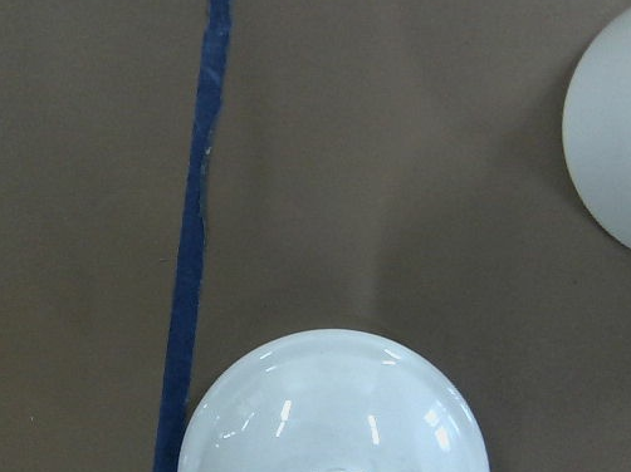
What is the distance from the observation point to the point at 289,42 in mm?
207

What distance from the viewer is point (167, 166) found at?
207 mm

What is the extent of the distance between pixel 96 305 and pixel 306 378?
8.0cm

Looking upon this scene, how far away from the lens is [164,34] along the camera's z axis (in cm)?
20.6

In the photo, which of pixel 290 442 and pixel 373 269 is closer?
pixel 290 442

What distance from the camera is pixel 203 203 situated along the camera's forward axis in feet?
0.680

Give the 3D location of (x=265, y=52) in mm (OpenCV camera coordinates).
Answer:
(-18, -65, 207)

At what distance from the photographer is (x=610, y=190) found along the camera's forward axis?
19.3 cm

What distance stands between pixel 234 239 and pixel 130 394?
0.068m

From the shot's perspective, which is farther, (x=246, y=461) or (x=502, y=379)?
(x=502, y=379)

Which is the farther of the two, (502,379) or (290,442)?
(502,379)

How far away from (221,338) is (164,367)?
0.077ft

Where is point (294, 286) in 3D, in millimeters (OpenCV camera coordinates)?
(-7, 18, 209)

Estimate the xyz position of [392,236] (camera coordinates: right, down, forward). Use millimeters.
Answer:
(28, 0, 210)

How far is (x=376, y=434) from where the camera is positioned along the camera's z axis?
0.618 ft

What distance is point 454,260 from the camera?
21.1 centimetres

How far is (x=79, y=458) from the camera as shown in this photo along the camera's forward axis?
0.683 feet

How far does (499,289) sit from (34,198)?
0.556 feet

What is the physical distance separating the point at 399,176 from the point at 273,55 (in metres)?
0.062

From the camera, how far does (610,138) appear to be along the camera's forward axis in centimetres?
18.4

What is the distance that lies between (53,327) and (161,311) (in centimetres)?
3.9
